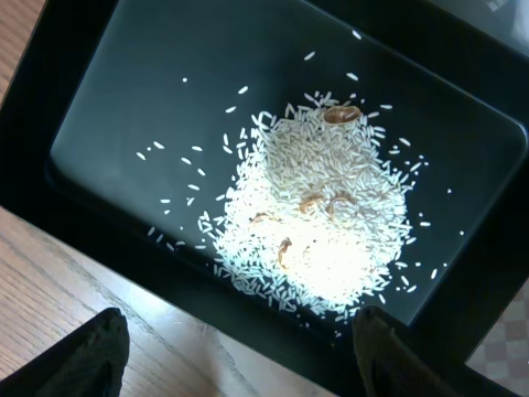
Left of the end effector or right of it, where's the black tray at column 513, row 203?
Right.
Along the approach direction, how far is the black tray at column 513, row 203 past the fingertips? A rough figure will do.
Roughly 0.11 m.
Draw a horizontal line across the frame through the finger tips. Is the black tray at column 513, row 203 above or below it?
Above.
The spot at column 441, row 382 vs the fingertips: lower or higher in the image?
Lower.
